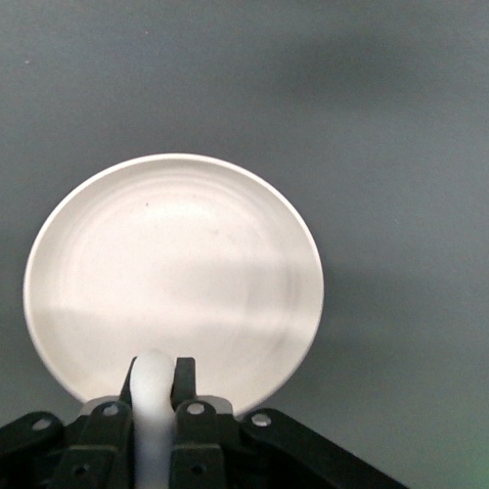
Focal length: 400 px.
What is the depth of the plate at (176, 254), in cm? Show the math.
Real size ≈ 19.6 cm
Edge pixels: (26, 269), (323, 291)
Size in pixels = √((323 - 26)² + (291 - 269)²) = 298 px
Depth = focal length · real size / size in pixels = 400 · 19.6 / 298 = 26.3 cm
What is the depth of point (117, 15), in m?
0.237
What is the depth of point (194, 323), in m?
0.296
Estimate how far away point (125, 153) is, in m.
0.263
